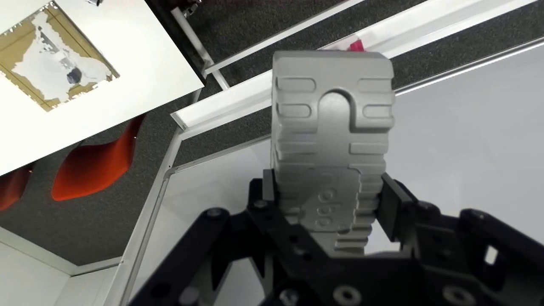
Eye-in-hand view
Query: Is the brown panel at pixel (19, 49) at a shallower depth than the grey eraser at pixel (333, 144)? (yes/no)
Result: no
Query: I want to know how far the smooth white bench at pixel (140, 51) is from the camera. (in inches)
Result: about 29.3in
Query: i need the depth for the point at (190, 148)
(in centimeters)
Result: about 199.2cm
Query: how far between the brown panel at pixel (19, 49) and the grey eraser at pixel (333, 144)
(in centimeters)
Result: about 94.1cm
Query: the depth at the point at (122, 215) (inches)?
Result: about 99.1in
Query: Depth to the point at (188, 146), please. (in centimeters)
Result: about 198.0cm
